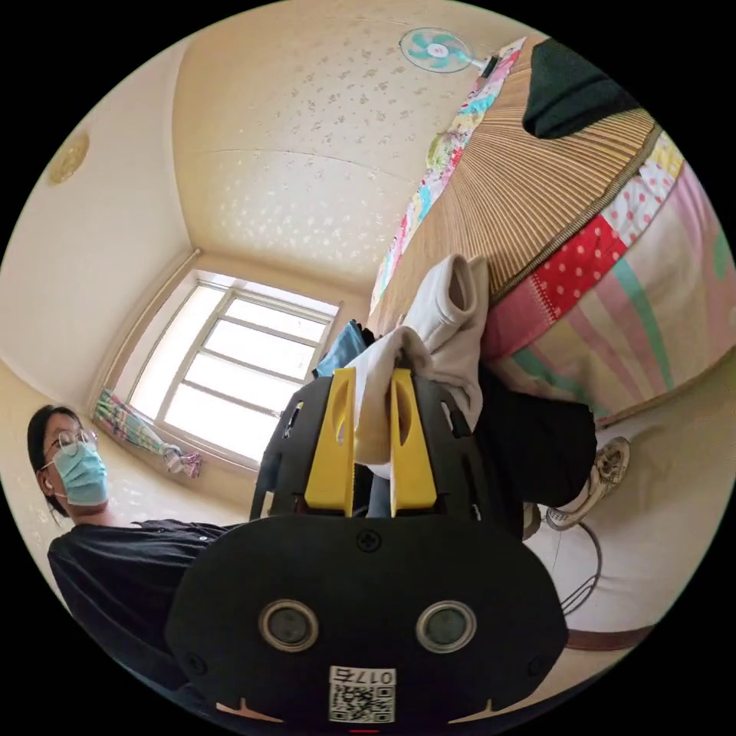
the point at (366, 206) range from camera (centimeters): 181
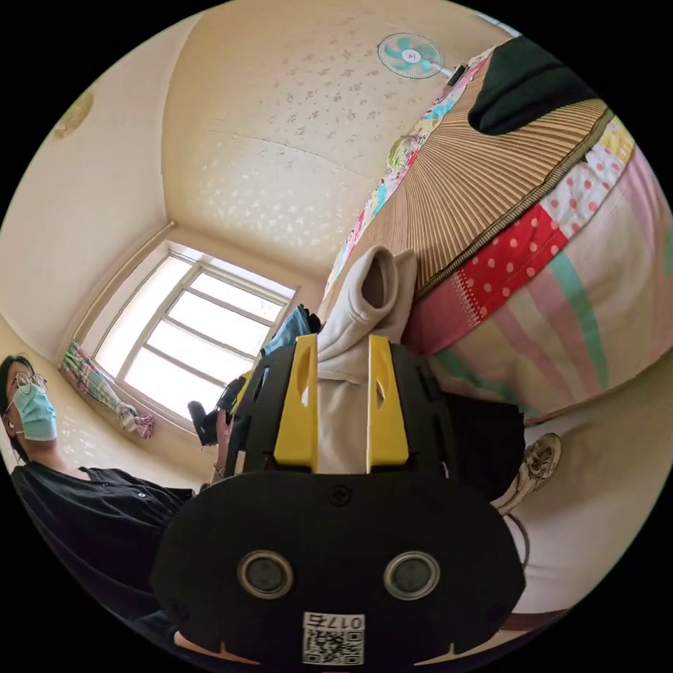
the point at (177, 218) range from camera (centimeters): 231
